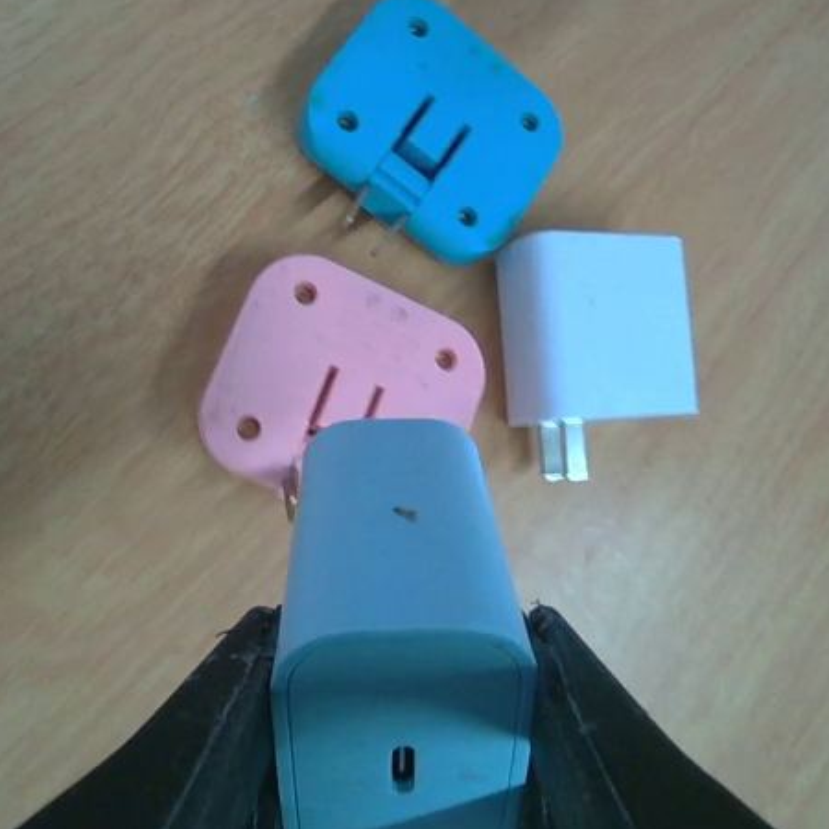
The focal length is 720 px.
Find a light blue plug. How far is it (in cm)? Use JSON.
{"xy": [402, 682], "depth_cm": 7.1}
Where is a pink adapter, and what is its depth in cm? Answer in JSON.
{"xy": [325, 347], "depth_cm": 17.7}
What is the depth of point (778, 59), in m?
0.258
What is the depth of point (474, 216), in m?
0.196
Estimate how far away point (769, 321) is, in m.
0.245
